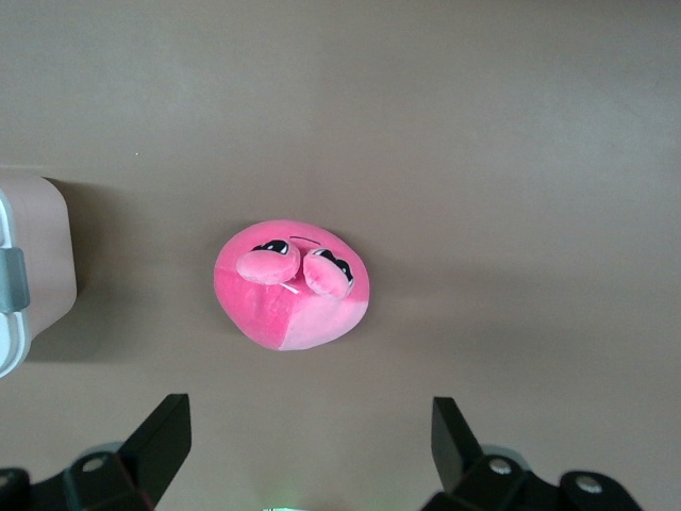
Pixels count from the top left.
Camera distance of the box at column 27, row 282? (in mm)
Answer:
421 millimetres
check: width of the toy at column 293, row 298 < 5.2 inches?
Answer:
Nope
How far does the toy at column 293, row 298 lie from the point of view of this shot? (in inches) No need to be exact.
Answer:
17 inches
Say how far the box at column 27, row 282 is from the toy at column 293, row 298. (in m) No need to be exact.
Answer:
0.28 metres
